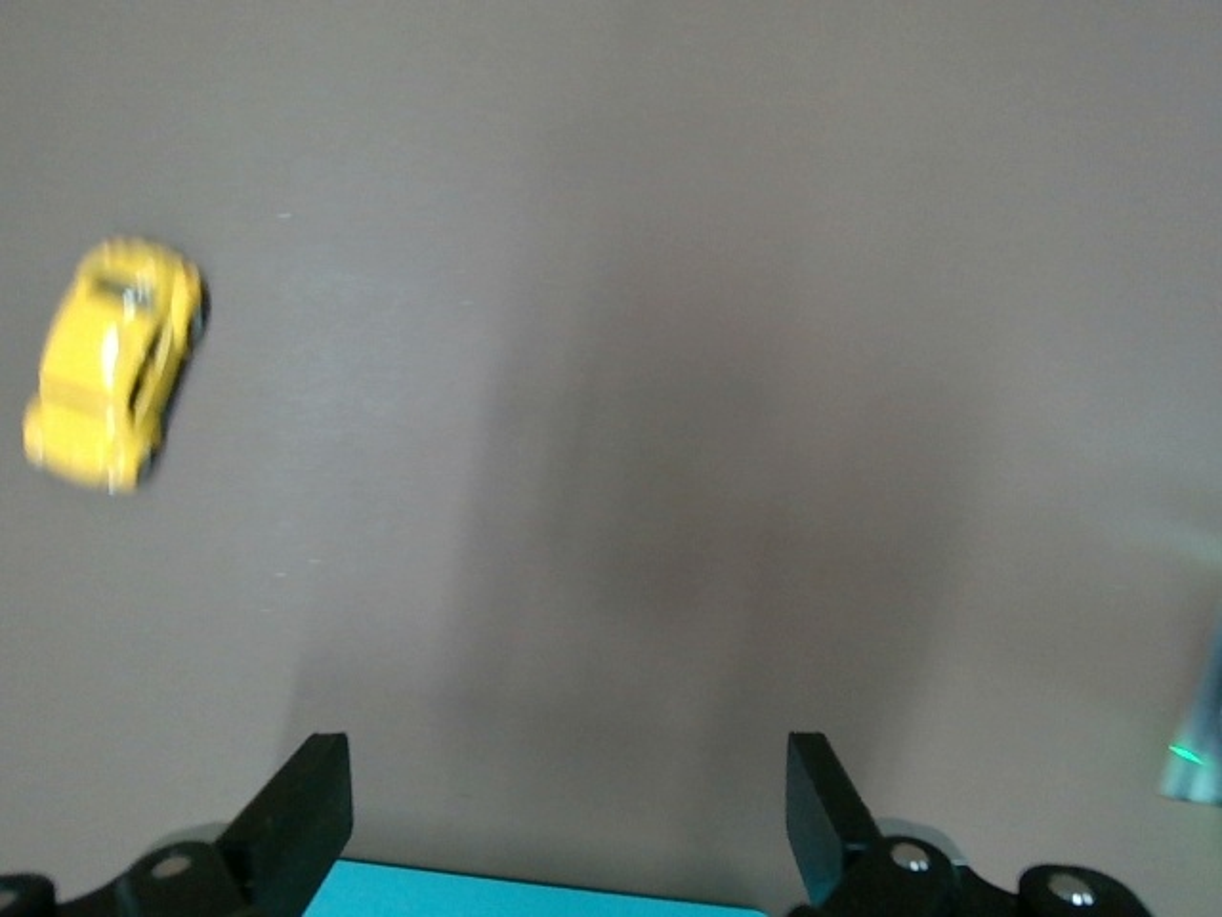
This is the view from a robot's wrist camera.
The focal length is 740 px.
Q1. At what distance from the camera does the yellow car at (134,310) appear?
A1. 12.7 in

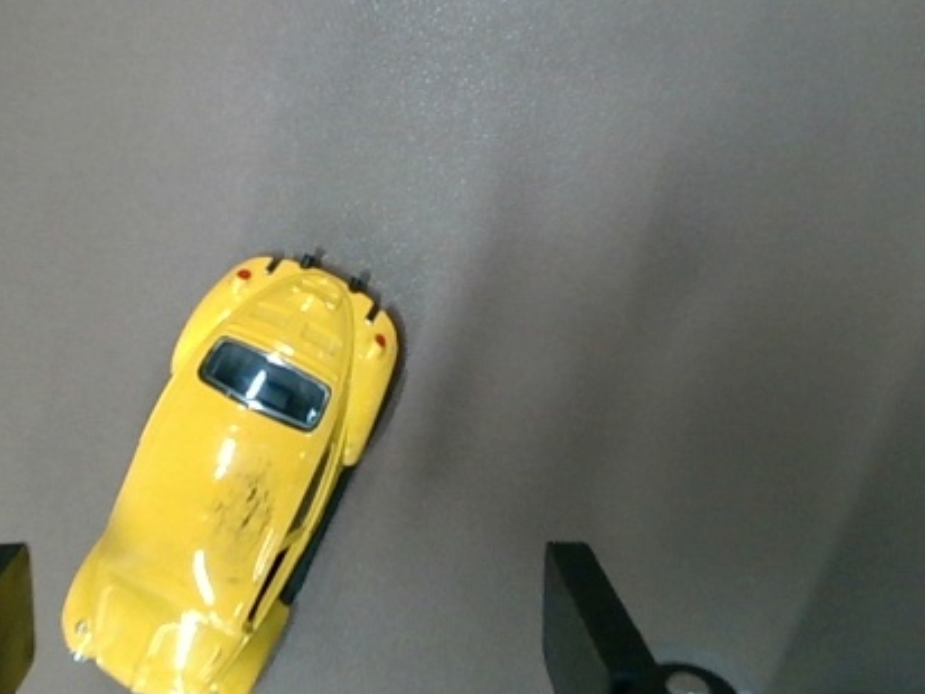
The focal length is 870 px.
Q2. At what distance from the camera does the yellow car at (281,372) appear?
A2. 7.0 in

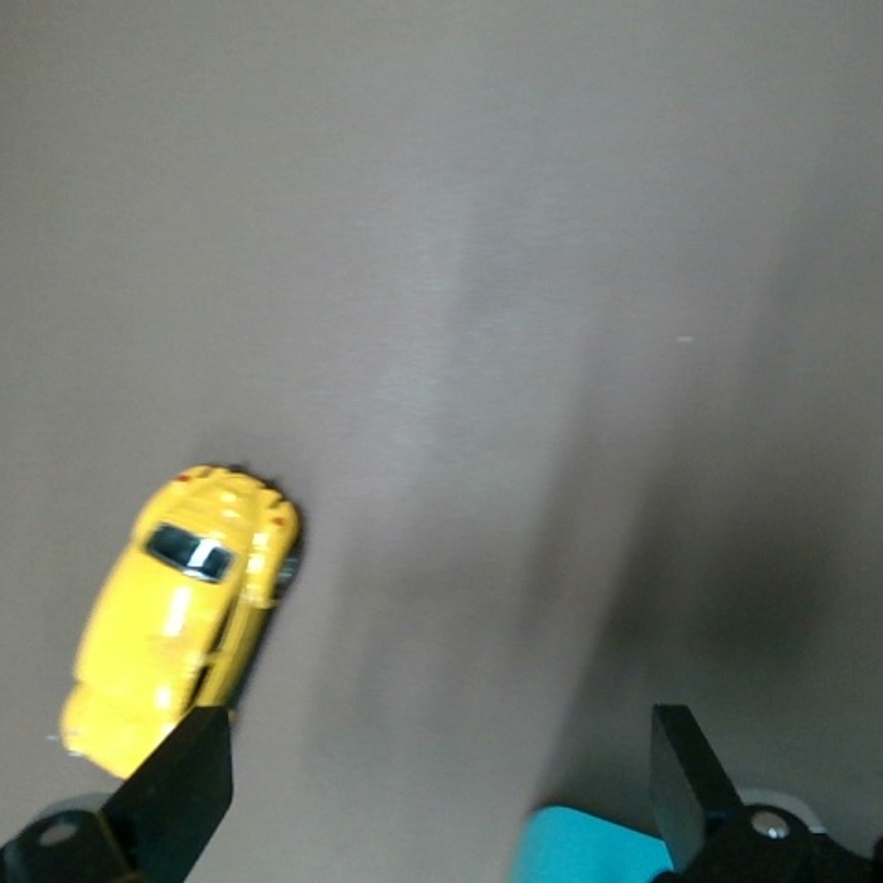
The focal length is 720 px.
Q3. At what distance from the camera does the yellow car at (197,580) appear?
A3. 8.3 in

